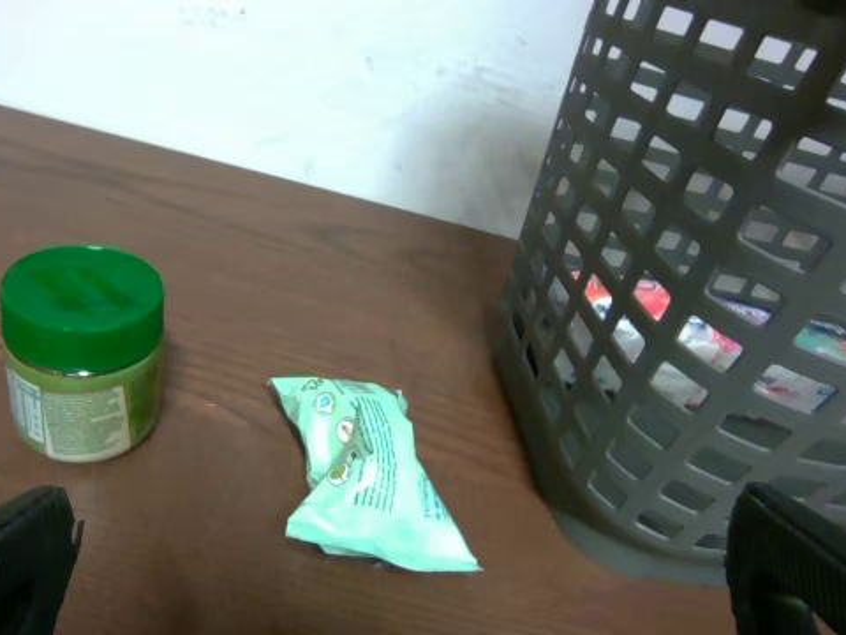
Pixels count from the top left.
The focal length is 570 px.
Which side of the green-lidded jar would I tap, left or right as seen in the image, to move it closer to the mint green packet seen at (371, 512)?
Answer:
Left.
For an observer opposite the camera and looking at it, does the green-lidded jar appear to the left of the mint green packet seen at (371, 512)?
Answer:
No.
